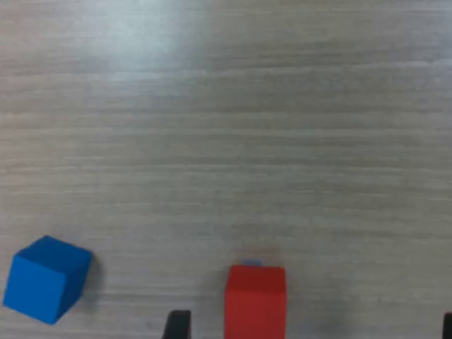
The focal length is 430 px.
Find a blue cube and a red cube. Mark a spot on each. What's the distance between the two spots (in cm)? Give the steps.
Blue cube: at (46, 279), depth ≈ 18.5 cm
Red cube: at (256, 300), depth ≈ 17.7 cm
Gap in the image plane ≈ 8.8 cm
Depth gap = 18.5 - 17.7 = 0.8 cm
Distance = √(gap in the image plane² + depth gap²) = √(8.8² + 0.8²) = 8.8 cm
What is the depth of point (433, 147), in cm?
18.3
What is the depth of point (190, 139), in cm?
19.4
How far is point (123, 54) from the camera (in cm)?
19.0
